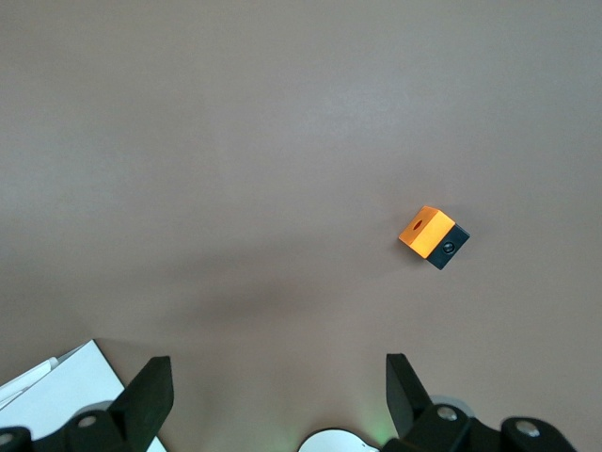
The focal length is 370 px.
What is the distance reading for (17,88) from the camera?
604mm

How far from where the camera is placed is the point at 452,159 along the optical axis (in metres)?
0.606

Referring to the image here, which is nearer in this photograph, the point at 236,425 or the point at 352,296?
the point at 352,296

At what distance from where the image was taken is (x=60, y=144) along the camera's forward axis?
2.027 feet

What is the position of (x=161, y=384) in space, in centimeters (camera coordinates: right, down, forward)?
(-5.6, 6.1, 14.1)

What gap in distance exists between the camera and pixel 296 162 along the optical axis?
0.613m

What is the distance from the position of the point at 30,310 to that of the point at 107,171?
304 mm

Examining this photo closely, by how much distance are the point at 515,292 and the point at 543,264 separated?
0.067 meters

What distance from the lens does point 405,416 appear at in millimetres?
120

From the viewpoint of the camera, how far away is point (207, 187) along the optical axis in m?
0.624

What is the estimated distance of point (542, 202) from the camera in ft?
2.013

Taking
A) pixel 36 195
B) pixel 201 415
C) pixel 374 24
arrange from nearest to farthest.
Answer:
pixel 374 24, pixel 36 195, pixel 201 415

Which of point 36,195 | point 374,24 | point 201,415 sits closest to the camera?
point 374,24

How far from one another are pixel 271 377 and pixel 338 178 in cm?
38.7

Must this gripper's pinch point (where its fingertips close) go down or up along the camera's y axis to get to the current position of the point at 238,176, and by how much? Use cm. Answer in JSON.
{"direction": "up", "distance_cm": 14.6}

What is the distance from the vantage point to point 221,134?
0.609m

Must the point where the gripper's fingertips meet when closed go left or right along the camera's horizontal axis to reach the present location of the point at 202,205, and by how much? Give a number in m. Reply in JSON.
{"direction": "left", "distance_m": 0.163}

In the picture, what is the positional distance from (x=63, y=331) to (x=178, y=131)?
0.434m

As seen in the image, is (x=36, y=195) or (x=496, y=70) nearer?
(x=496, y=70)

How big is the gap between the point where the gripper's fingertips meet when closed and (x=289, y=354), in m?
0.537

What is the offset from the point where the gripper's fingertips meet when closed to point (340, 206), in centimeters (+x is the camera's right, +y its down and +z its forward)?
(7.4, -9.5, 46.0)

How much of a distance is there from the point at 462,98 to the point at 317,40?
0.830ft

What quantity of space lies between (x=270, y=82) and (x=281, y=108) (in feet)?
0.149

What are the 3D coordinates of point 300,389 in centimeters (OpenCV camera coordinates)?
(-0.5, 30.5, 68.3)

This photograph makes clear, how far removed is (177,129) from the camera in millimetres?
610

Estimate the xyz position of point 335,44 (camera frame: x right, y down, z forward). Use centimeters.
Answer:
(5.1, -29.3, 58.0)

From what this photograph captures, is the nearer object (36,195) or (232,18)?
(232,18)
